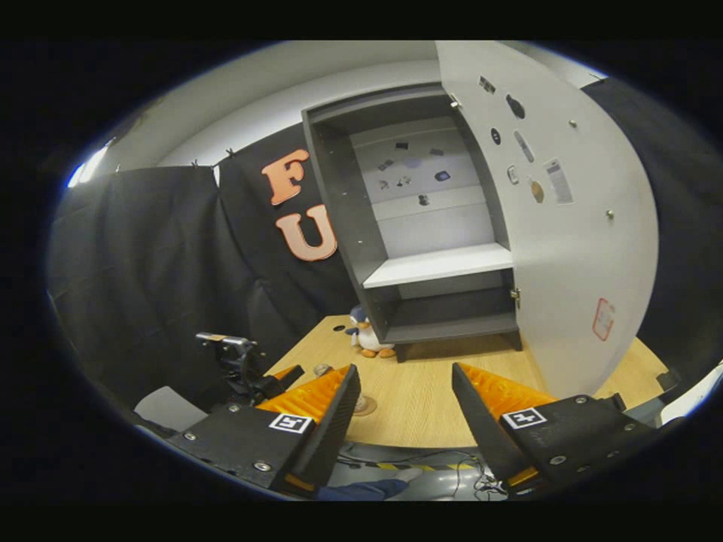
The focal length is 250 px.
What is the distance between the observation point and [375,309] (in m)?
0.663

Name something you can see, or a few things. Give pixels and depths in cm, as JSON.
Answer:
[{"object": "cabinet door", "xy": [571, 248], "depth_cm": 18.3}]

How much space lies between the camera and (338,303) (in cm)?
117.0

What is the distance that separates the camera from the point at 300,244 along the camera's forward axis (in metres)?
1.118

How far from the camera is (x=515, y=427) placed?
5.4 centimetres

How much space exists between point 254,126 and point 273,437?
5.007 ft

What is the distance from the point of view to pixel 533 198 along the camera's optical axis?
0.832 feet

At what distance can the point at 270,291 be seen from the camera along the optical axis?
1194mm

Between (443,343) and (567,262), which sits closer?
(567,262)

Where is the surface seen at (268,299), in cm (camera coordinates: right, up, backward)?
(-49.4, -16.3, -119.5)

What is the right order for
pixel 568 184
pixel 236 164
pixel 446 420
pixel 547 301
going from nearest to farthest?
pixel 568 184 → pixel 547 301 → pixel 446 420 → pixel 236 164

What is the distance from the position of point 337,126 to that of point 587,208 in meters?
0.703

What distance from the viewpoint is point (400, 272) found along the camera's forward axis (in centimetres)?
65.0

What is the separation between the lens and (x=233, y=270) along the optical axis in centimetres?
107.7

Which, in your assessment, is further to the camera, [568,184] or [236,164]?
[236,164]

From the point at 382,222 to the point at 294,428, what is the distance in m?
0.802

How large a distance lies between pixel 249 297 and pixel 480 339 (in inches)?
41.25

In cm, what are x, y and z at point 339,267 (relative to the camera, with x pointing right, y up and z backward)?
(-10.4, 1.8, -111.5)
